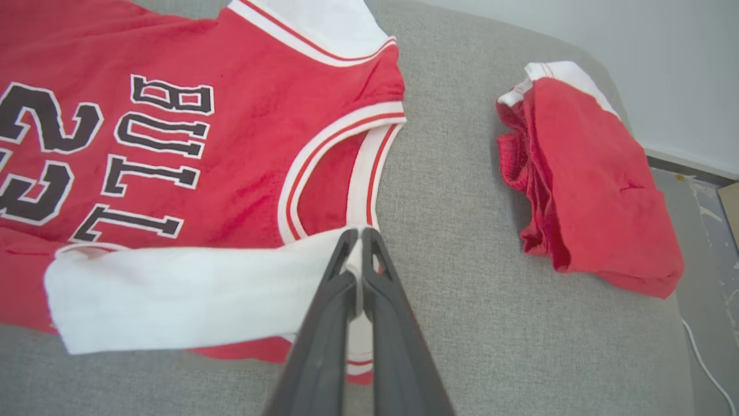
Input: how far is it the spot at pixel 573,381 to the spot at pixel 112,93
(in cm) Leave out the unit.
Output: 39.4
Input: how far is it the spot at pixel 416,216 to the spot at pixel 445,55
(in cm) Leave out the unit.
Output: 18.7
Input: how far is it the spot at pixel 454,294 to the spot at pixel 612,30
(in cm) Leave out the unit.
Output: 59.9
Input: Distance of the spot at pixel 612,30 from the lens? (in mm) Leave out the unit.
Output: 472
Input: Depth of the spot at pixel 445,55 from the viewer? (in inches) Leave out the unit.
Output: 11.3
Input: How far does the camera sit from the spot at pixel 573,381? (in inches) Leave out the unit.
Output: 7.9
